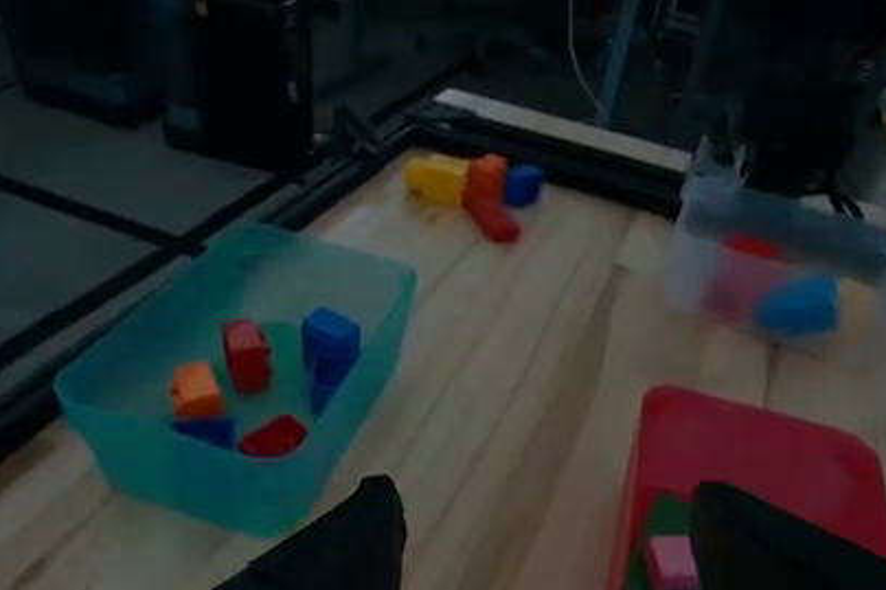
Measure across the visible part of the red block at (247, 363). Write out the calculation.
Actual span ~ 4.2 cm
Endpoints: (243, 322), (251, 391)
Apparent span = sqrt((251 - 243)**2 + (391 - 322)**2) = 69 px
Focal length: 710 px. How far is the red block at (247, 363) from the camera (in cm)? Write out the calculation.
Depth = focal length * actual span / apparent span = 710 * 4.2 / 69 = 43.2 cm
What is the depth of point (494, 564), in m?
0.367
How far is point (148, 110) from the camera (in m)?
2.636
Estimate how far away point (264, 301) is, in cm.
47.4
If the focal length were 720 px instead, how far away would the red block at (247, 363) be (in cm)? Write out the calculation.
Depth = focal length * actual span / apparent span = 720 * 4.2 / 69 = 43.8 cm
